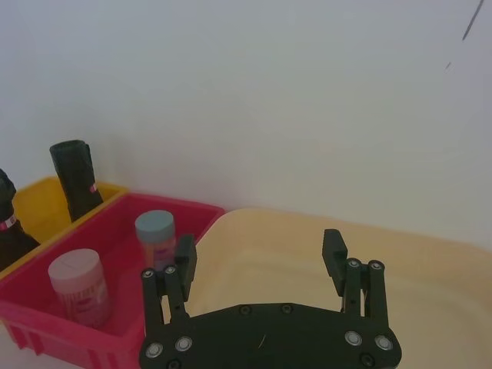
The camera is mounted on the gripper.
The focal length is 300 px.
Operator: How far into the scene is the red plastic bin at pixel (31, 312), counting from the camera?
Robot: The depth is 27.7 centimeters.
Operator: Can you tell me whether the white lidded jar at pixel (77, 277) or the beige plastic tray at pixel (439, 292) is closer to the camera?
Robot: Should be the white lidded jar.
